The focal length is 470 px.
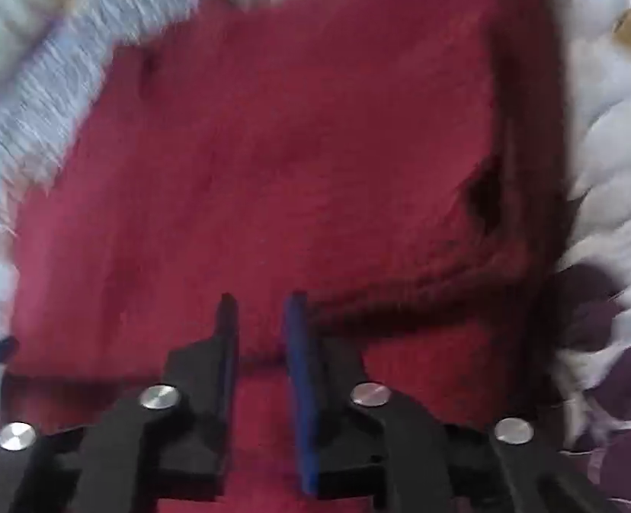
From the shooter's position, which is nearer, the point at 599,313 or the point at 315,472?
the point at 315,472

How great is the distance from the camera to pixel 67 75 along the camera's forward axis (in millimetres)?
461

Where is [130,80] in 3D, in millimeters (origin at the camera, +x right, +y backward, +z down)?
(-136, -309, -128)

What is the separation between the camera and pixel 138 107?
295mm

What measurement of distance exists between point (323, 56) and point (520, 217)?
105mm

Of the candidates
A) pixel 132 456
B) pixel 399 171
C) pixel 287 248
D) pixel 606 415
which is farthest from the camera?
pixel 287 248

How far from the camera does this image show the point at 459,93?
0.126 m

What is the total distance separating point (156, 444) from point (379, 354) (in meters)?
0.074

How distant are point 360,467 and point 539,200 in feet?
0.277

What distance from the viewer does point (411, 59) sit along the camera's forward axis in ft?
0.463

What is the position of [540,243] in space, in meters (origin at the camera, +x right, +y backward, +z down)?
(0.061, -0.117, -0.002)

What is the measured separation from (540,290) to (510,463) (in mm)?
65

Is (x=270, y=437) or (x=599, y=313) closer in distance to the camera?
(x=599, y=313)

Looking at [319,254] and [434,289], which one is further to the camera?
[319,254]

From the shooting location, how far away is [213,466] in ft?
0.233

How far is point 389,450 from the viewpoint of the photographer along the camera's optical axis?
0.071 meters

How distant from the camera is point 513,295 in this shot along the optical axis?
0.117 m

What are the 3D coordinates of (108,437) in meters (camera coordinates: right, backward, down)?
(-0.033, -0.068, 0.031)

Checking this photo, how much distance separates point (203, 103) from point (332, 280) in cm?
15.1

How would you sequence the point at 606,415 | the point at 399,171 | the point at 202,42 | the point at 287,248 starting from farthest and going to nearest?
1. the point at 202,42
2. the point at 287,248
3. the point at 399,171
4. the point at 606,415

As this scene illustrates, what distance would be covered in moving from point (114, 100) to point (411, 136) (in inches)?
10.70

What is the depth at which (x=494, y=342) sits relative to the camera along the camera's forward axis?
0.387 ft

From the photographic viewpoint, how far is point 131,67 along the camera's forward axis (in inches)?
12.29
